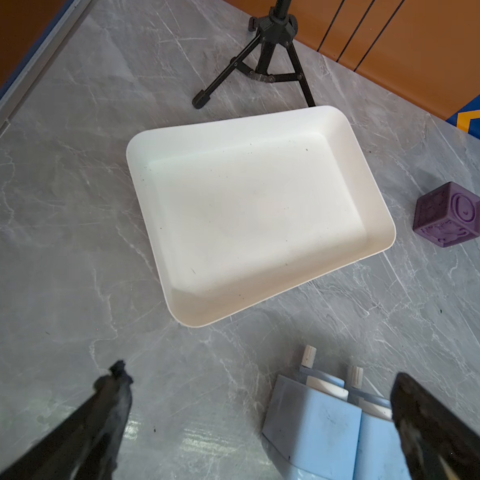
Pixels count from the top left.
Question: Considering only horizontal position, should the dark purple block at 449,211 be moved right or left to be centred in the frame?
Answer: left

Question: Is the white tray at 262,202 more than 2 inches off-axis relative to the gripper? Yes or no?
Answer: no

